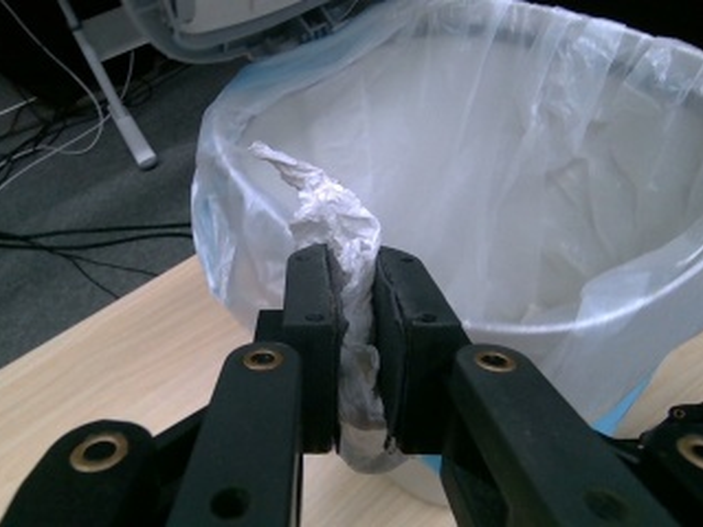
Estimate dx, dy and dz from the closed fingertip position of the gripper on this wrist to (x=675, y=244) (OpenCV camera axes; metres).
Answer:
(0.104, -0.014, 0.048)

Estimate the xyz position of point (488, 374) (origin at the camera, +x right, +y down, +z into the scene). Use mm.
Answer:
(20, 16, 70)

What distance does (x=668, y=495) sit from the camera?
0.06 m

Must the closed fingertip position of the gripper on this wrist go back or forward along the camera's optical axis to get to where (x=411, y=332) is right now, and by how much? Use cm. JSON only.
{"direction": "back", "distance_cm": 3.6}

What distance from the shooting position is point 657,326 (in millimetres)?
141

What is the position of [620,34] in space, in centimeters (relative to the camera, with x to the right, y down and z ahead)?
(12.2, -10.5, 22.8)

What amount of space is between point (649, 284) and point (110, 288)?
4.490 feet

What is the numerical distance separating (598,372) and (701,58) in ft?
0.51

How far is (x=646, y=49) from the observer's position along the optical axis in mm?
221

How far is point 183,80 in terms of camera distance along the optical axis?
198.8cm

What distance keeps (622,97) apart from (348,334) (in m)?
0.20

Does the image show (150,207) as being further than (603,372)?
Yes

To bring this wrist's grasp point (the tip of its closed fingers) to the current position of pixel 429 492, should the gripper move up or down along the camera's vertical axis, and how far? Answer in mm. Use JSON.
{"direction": "down", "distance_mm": 140}

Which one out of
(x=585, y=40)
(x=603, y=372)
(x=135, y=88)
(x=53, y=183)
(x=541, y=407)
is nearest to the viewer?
(x=541, y=407)

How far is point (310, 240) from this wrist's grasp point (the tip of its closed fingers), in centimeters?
1.6

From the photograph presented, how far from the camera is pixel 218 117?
0.704ft

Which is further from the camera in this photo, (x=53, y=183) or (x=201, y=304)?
(x=53, y=183)

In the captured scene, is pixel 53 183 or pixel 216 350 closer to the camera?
pixel 216 350

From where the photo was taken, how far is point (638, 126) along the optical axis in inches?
9.11

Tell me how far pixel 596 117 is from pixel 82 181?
5.707 feet

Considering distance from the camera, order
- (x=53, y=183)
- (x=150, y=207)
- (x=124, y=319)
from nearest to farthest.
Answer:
(x=124, y=319) → (x=150, y=207) → (x=53, y=183)

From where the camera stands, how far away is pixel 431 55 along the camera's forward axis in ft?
0.94

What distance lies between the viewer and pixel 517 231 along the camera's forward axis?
31.1 centimetres

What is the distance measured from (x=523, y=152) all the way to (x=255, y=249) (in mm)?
174

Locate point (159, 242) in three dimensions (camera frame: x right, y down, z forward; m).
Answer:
(-0.573, -0.062, 1.375)

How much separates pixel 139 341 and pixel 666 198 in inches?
16.13

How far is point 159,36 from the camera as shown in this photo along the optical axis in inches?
7.29
